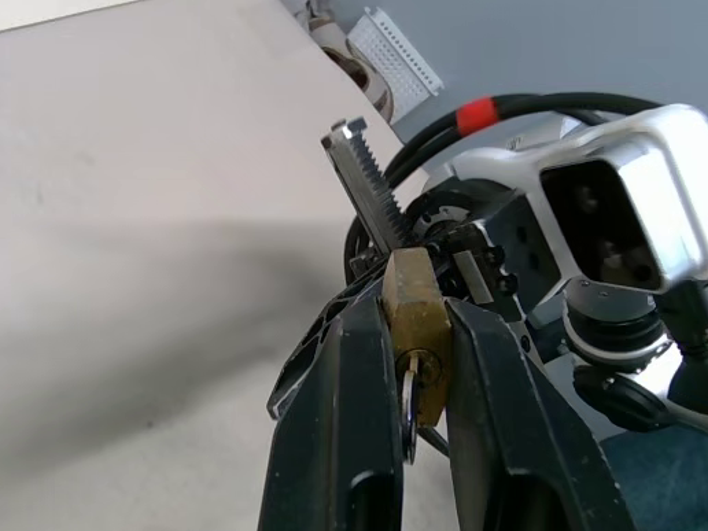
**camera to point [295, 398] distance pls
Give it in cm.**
The z-distance from the camera to point [295, 398] is 7.0 centimetres.

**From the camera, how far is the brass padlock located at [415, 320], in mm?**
The depth of the brass padlock located at [415, 320] is 91 millimetres.

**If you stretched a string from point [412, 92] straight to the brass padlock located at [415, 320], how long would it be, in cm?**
From point [412, 92] to the brass padlock located at [415, 320] it is 113.1 centimetres.

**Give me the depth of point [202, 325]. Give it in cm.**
Looking through the camera, point [202, 325] is about 26.6 centimetres away.

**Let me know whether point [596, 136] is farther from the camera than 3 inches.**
Yep.

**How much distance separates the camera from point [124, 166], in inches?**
The distance between the lens and point [124, 166] is 11.2 inches.

